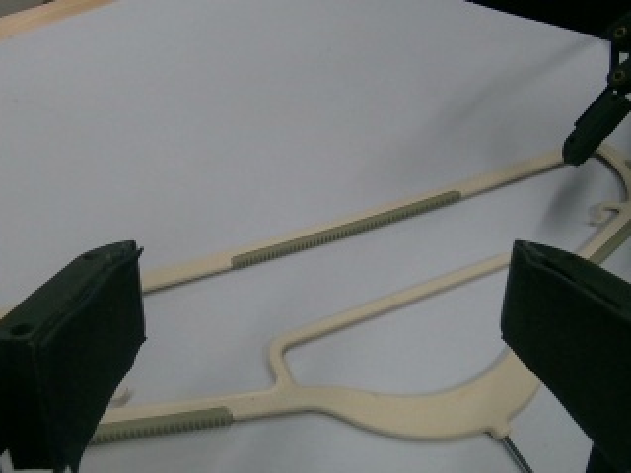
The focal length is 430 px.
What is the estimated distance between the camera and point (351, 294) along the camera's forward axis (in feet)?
0.718

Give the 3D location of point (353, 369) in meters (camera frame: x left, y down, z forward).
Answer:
(-0.017, 0.059, 0.192)

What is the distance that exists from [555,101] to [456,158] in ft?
0.425

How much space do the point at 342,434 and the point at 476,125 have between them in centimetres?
25.3

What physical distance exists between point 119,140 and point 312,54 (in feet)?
0.636

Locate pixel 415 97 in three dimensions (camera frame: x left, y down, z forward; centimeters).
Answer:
(-7.9, -11.2, 35.0)

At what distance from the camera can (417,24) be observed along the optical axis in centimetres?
44.3

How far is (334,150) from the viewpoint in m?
0.295

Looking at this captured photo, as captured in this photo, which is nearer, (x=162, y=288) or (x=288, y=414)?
(x=288, y=414)

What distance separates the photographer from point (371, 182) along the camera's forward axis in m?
0.277

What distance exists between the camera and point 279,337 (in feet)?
0.639

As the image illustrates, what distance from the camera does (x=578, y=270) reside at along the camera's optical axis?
0.270 ft

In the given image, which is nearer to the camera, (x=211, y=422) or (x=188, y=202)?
(x=211, y=422)

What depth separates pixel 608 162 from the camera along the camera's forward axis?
1.021 ft

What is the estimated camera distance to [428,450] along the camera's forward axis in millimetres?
173

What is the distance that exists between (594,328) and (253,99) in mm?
295

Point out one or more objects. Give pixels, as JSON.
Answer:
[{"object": "hanger", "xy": [367, 312]}]

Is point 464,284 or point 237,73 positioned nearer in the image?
point 464,284
